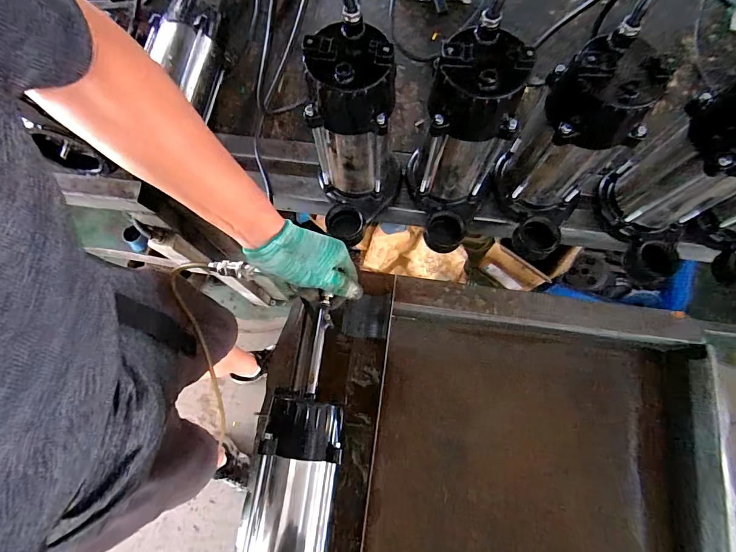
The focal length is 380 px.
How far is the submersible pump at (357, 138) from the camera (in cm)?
46.2
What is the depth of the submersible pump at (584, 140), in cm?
45.8
